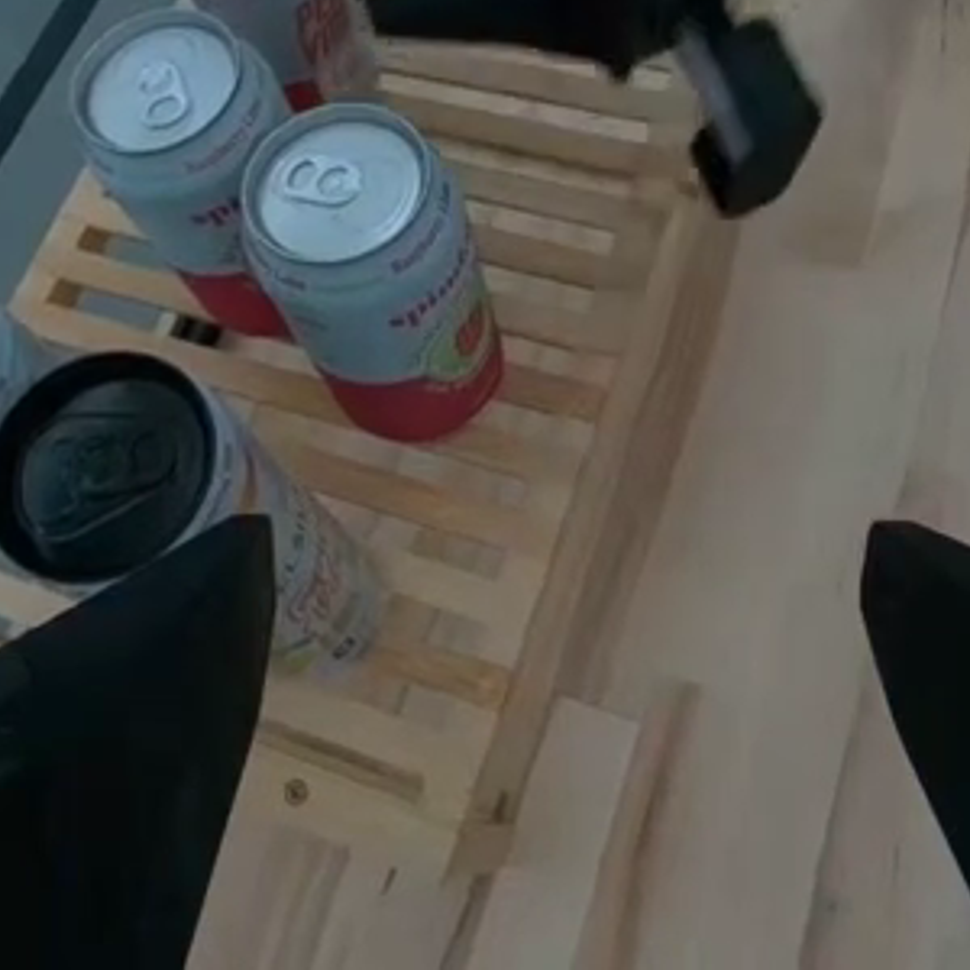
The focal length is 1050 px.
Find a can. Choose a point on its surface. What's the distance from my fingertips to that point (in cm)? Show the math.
Where the fingertips would meet: at (595, 580), depth ≈ 11.0 cm
Can: at (350, 208), depth ≈ 28.9 cm
Forward = object depth − fingertip depth = 28.9 − 11.0 = 17.9 cm
Right of the fingertips ≈ -5.1 cm
Down from the fingertips ≈ -7.1 cm
Straight-line distance = √(forward² + right² + down²) = √(17.9² + (-5.1)² + (-7.1)²) = 19.9 cm
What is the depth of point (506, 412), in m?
0.39
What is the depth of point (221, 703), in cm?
8.9
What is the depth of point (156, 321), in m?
0.44
